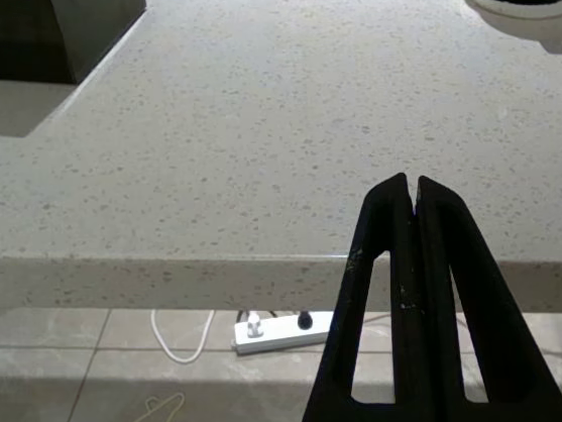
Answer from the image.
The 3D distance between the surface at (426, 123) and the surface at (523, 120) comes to 6 centimetres.
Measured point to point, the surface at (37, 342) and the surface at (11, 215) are 115 centimetres apart.
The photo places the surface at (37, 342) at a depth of 143 centimetres.
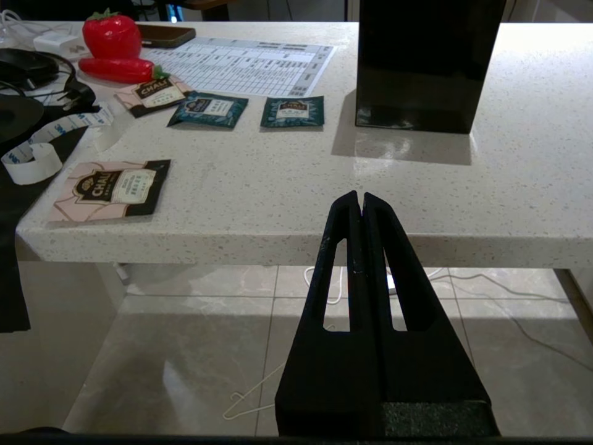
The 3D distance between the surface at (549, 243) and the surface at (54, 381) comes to 122 centimetres.
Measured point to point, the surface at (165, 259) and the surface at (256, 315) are 99 centimetres apart.
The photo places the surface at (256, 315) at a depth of 132 centimetres.
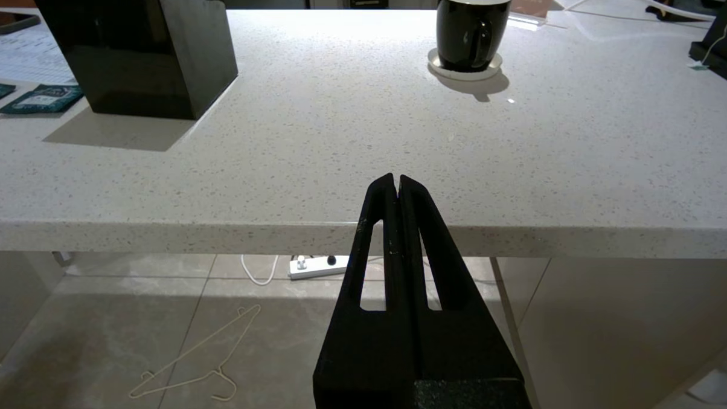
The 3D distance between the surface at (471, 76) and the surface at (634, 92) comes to 21 centimetres.
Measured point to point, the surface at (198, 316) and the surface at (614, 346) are 112 centimetres apart.
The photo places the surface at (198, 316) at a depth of 124 centimetres.
